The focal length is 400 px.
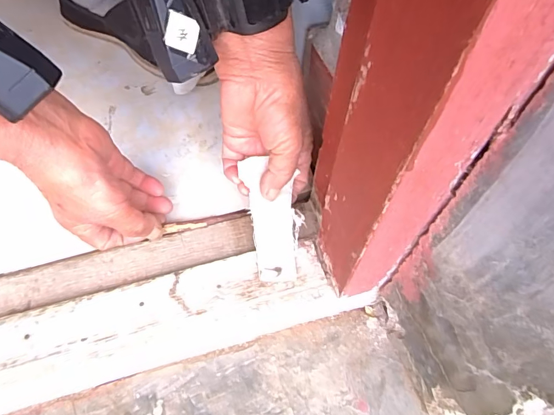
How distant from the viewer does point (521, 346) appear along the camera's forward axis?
194 mm

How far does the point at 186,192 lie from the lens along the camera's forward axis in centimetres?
37.2

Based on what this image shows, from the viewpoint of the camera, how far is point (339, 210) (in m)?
0.26

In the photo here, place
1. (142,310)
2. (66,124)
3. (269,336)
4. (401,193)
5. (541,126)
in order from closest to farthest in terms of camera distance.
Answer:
(541,126) → (401,193) → (66,124) → (142,310) → (269,336)

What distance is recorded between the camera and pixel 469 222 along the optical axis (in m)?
0.20

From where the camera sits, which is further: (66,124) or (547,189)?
(66,124)

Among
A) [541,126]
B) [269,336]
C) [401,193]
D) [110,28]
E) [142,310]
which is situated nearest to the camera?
[541,126]

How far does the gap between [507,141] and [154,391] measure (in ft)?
0.94

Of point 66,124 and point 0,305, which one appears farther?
point 0,305

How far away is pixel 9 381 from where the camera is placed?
0.27 meters

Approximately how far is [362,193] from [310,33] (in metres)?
0.16

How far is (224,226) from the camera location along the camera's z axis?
34.5 centimetres

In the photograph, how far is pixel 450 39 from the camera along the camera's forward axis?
0.424ft

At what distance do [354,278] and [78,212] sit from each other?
195 mm

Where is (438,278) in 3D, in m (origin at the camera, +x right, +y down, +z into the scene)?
(0.097, 0.043, 0.241)

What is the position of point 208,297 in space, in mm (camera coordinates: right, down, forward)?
(-52, 69, 301)

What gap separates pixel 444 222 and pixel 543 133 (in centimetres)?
7.8

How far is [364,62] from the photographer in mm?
185

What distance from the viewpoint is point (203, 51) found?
0.25 metres

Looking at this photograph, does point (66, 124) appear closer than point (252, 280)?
Yes

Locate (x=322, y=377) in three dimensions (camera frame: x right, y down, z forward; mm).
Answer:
(36, 136, 318)

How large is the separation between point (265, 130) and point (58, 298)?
204mm

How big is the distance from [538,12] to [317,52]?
20.6 centimetres
